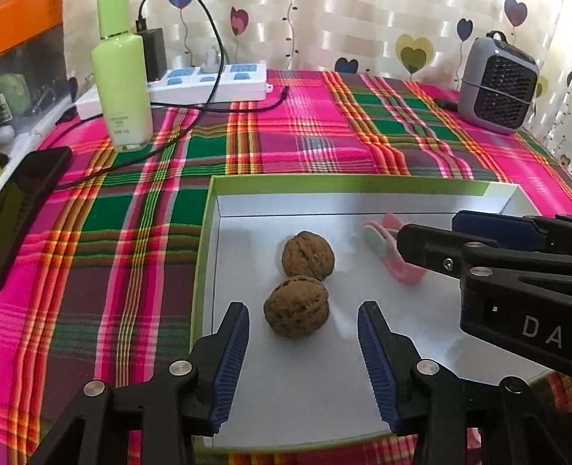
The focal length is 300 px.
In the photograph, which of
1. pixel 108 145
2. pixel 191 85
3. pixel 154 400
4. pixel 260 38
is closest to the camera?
pixel 154 400

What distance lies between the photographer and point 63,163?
225mm

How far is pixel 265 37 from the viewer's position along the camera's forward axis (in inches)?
15.60

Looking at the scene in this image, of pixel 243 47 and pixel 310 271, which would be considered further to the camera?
pixel 243 47

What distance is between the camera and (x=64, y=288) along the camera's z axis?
157 mm

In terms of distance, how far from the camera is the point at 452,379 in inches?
2.60

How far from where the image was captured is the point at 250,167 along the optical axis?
238 millimetres

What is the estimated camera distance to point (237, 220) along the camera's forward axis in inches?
7.78

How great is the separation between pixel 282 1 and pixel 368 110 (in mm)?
226

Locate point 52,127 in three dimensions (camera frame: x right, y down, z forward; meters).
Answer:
(-0.334, -0.148, 0.314)

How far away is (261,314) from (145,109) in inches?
8.37

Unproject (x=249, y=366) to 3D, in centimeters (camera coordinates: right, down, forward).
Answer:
(-1.9, 6.5, 13.7)

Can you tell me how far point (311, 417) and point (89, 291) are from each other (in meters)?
0.149

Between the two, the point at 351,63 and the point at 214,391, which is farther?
the point at 351,63

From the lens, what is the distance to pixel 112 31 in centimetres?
17.6

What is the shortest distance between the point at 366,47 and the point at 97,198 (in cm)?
45.2

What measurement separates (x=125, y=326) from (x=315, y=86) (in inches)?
14.11

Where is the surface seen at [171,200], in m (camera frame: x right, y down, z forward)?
(-0.084, -0.023, 0.210)

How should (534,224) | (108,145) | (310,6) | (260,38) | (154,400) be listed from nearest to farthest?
(154,400)
(534,224)
(108,145)
(310,6)
(260,38)

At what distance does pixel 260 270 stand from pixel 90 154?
228 millimetres

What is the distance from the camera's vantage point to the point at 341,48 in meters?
0.414

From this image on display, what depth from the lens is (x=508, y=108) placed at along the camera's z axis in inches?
12.00

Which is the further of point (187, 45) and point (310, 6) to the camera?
point (187, 45)
